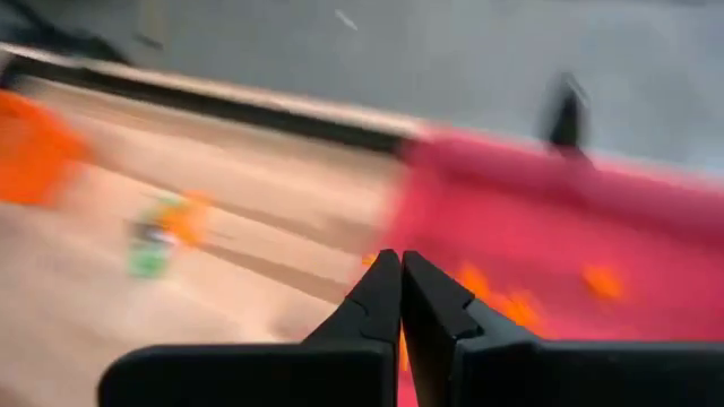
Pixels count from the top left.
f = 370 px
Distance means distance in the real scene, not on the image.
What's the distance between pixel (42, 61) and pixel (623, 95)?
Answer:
143.4 cm.
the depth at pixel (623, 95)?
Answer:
116.0 cm.
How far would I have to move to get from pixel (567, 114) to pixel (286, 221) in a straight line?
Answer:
24.6 cm.
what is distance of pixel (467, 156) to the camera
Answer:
27.3 cm.
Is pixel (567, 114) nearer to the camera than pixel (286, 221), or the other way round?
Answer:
Pixel (567, 114).
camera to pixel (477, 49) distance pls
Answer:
134.0 cm.
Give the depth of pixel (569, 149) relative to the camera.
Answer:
24.6 cm.
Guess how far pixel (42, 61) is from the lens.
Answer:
49.6 cm.
